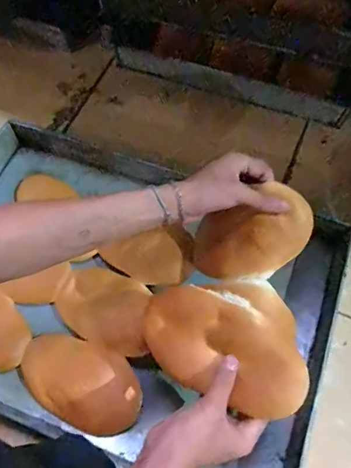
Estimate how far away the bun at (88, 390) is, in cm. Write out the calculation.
Edges: (20, 362), (141, 408)
Physical size ≈ 17.7 cm
Size in the image = √((141 - 20)² + (408 - 362)²) = 129 px
Focal length ≈ 410 px
Distance from the camera = focal length · physical size / size in the image = 410 · 17.7 / 129 = 56.3 cm
